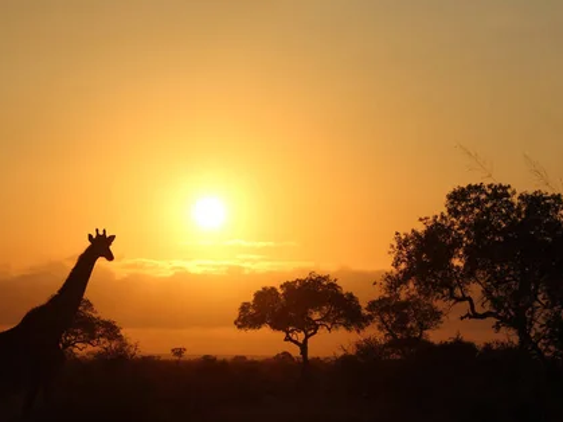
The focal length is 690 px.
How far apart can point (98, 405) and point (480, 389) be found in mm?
17070

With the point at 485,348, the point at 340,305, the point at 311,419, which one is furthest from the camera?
the point at 340,305

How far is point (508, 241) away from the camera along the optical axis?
93.8ft

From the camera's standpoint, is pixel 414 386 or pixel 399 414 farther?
pixel 414 386

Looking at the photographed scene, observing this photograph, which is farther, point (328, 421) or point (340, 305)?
point (340, 305)

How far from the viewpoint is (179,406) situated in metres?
28.3

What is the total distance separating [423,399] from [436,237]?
7.15 metres

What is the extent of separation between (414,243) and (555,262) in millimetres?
6394

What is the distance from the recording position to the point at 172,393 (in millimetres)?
33328

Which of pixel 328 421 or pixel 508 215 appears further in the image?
pixel 508 215

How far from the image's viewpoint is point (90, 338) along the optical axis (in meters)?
59.0

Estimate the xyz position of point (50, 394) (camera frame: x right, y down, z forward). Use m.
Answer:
(-7.80, 6.20, 22.80)

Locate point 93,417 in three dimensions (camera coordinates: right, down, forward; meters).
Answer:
(-5.69, 6.24, 20.47)

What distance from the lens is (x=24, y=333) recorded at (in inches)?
827

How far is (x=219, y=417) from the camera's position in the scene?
2708cm

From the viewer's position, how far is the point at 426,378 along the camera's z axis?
32310mm

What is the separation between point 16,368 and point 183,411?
8052mm

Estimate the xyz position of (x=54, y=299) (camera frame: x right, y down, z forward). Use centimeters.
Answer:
(-756, 293, 2255)

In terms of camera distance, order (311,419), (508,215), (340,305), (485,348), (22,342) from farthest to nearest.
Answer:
(340,305), (485,348), (508,215), (311,419), (22,342)

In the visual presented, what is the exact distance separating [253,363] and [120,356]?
141 feet

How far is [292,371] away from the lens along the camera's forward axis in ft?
214

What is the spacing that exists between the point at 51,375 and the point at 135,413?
116 inches

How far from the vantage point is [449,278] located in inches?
1205
